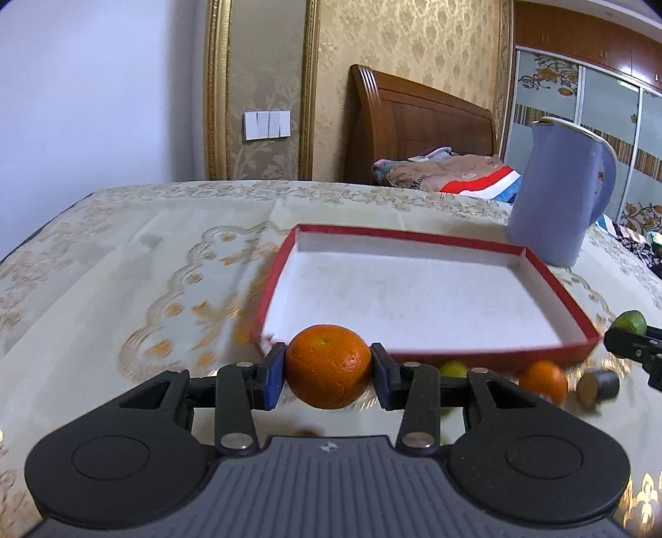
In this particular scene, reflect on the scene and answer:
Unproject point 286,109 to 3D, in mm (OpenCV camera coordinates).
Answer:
(-136, -548, 918)

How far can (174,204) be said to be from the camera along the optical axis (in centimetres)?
49.8

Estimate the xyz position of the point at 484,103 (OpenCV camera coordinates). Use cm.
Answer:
(132.6, -144.9, 208.6)

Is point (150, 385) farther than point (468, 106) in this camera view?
No

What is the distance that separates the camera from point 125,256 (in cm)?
34.2

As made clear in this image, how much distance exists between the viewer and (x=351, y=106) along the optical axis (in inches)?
45.37

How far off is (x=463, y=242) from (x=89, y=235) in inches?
21.90

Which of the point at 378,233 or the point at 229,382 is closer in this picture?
the point at 229,382

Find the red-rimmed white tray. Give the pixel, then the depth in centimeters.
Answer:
(414, 298), 30.8 centimeters

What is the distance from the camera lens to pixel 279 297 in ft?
0.937

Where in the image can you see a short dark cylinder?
(600, 387)

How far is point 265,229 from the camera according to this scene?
1.336ft

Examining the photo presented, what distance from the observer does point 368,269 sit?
1.145 feet

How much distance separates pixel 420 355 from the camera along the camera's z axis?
0.654 ft

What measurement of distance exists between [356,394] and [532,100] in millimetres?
3909

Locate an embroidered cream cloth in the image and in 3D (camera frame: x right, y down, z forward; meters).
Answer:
[124, 269], at (-0.245, -0.006, 0.316)

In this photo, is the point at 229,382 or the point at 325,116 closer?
the point at 229,382

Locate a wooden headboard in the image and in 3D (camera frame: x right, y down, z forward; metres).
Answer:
(414, 124), at (0.420, -0.731, 1.344)

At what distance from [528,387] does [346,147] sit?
1.228 meters

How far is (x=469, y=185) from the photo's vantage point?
1.163 m

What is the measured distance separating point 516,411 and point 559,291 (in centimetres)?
31.8
